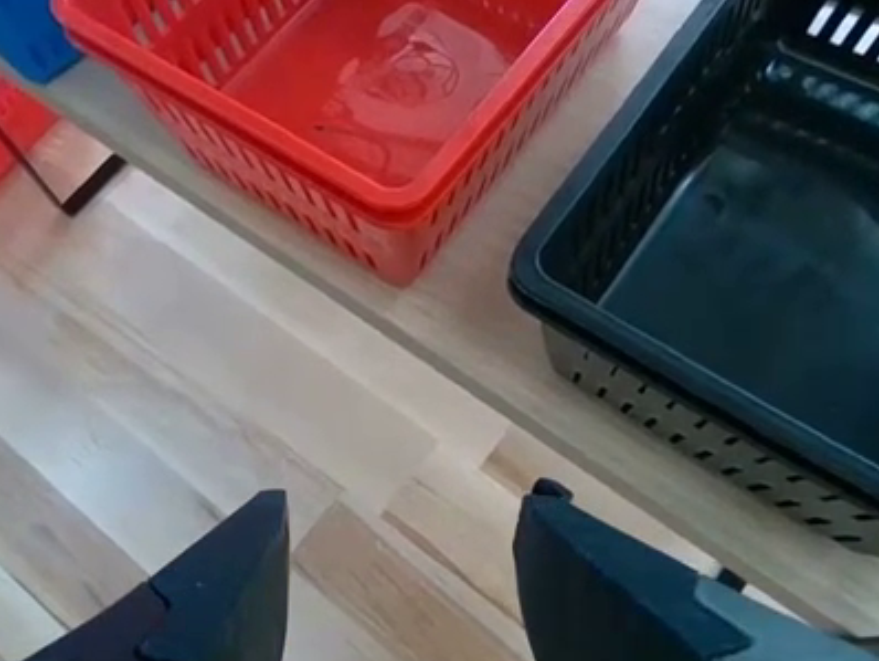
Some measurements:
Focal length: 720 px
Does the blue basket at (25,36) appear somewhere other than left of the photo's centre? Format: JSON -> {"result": "no"}
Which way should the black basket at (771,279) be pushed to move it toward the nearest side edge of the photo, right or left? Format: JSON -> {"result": "right"}
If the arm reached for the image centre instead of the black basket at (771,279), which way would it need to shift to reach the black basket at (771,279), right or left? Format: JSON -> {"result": "right"}
